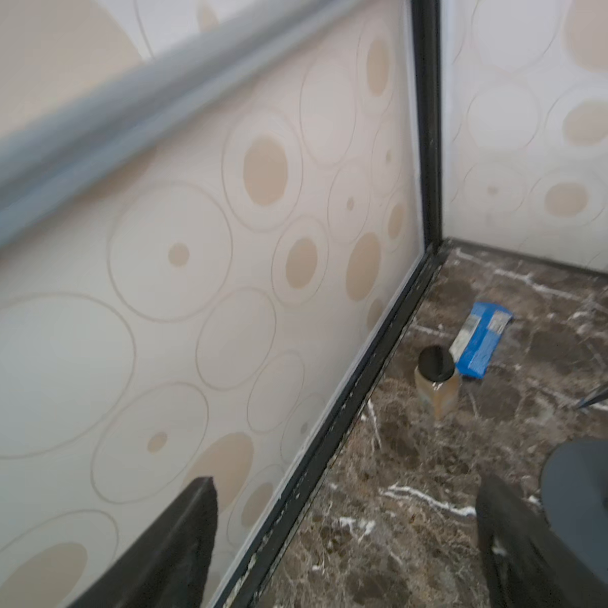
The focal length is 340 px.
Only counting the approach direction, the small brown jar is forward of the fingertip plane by 25.5 centimeters.
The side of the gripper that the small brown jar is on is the right.
